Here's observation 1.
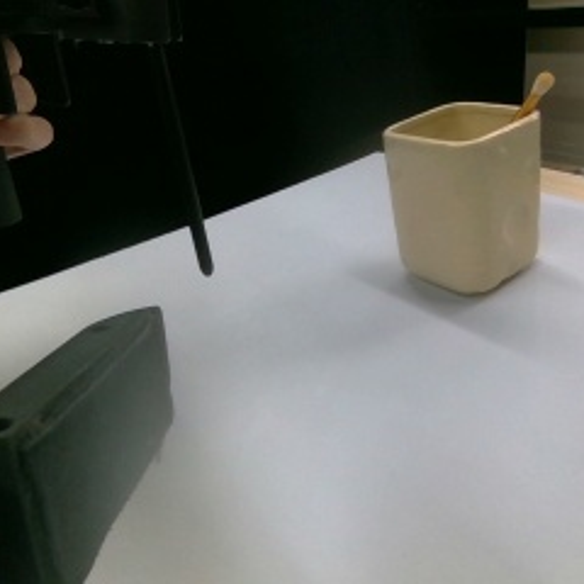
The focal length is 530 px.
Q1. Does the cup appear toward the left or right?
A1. right

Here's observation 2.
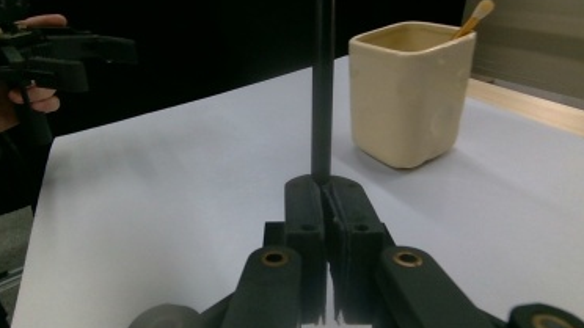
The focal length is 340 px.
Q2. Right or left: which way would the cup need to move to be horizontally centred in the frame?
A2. left

